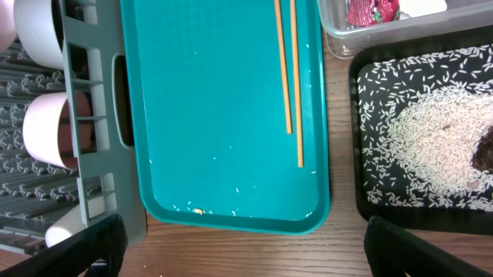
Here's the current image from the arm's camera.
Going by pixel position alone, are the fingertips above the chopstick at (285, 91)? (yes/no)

no

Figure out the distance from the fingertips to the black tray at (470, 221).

289 mm

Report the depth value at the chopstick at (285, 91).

318 mm

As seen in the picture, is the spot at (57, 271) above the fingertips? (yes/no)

no

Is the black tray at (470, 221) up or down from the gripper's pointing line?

down

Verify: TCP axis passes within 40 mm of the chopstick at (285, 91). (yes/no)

no

